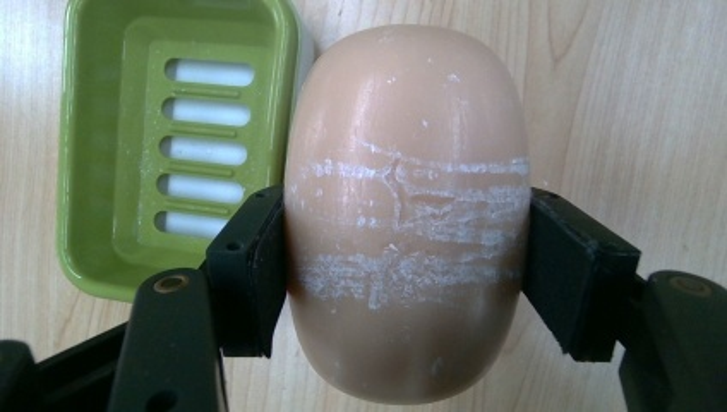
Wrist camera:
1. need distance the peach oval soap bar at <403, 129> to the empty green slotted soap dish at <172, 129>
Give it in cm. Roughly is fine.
About 13 centimetres.
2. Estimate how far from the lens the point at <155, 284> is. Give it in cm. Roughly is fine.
About 7 centimetres.
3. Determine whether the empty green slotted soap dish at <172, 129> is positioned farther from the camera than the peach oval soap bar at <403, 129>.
Yes.
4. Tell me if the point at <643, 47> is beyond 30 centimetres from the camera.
No.
